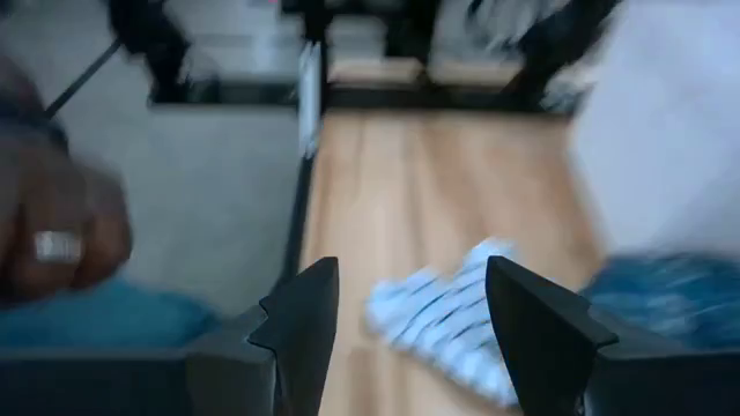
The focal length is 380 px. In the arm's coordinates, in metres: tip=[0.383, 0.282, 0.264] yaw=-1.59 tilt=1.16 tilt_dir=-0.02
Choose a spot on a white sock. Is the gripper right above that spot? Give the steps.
White sock: at (428, 316)
Where the gripper would land: below the image
Error right in the image: about 0.042 m
Error up in the image: about 0.128 m
Image right, in the arm's axes = (cos(yaw), sin(yaw)) = (cos(-1.59), sin(-1.59)) = (-0.019, -1.000)
Image up, in the arm's axes = (-sin(yaw), cos(yaw)) = (1.000, -0.019)
Move = error right * image right + error up * image up = 0.042 * (-0.019, -1.000) + 0.128 * (1.000, -0.019) = (0.127, -0.044) m
New position = tip + move = (0.383, 0.282) + (0.127, -0.044) = (0.510, 0.238) m
Distance to move = sqrt(0.127^2 + (-0.044)^2) = 0.134 m
Lined up (within 0.02 m)? 0.134 >= 0.02, so no
